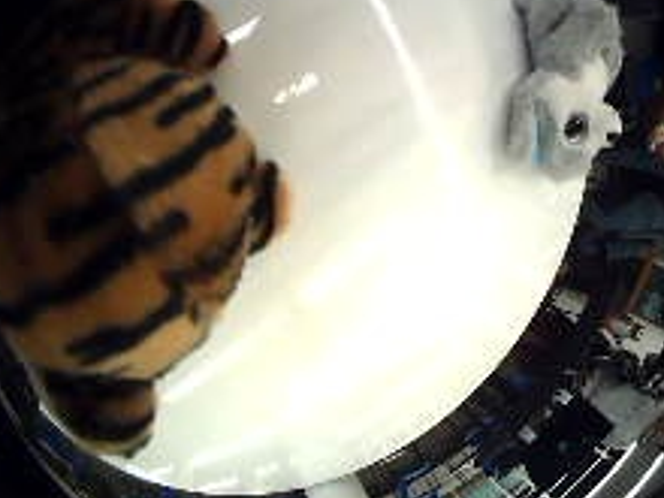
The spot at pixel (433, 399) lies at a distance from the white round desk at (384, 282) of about 20.5 cm.
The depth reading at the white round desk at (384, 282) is 13.0 cm.
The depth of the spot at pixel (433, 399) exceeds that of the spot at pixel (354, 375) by 6.7 cm.
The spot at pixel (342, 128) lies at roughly 9.0 cm from the camera.
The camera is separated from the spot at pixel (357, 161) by 9.7 cm.
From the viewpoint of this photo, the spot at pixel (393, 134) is 9.6 cm away.
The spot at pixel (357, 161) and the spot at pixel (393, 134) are 2.3 cm apart.
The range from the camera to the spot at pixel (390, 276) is 12.9 cm.
